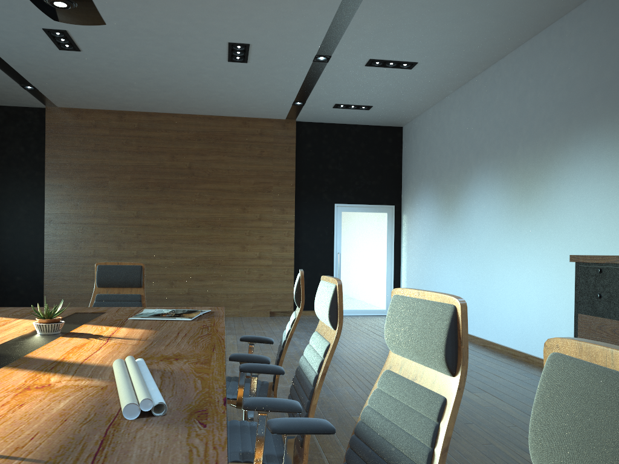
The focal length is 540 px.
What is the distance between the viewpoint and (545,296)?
581cm

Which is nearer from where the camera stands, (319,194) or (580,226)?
(580,226)

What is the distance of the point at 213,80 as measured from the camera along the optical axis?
7.80 meters

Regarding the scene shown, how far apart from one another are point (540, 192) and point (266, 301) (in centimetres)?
554

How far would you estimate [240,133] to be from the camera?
993cm

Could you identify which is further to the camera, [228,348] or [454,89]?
[454,89]

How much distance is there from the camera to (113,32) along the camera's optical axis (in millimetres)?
6133

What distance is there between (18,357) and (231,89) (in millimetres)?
6791

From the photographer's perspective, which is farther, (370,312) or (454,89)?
(370,312)

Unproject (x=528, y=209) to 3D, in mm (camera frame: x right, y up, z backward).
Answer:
(2518, 545, -6154)

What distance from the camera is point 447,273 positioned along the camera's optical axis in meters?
8.37

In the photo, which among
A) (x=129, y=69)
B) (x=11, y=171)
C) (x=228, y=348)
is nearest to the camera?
(x=228, y=348)

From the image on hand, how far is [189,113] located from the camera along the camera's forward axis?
9.75m

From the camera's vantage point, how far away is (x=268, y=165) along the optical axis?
32.9ft

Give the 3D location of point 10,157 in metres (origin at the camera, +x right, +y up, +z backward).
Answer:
(-5.24, 1.73, -9.39)

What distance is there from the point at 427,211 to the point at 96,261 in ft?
19.4

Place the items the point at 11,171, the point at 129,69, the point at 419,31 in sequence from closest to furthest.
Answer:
the point at 419,31, the point at 129,69, the point at 11,171

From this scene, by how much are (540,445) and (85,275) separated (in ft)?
32.2

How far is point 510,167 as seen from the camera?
21.5 ft

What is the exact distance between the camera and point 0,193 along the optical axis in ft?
30.7

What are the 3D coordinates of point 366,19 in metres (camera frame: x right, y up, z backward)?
(0.61, 2.53, -5.71)

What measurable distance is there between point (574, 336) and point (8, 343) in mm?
3877

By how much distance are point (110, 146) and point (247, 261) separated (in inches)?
125
